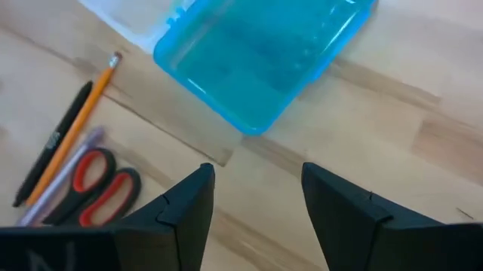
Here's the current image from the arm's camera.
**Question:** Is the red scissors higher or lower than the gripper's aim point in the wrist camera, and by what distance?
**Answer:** Estimate: 80 millimetres down.

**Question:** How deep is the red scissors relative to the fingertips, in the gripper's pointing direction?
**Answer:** 98 millimetres or so.

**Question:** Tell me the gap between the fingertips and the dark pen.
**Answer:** About 253 millimetres straight-line.

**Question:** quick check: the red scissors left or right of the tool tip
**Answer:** Left, as far as I can tell.

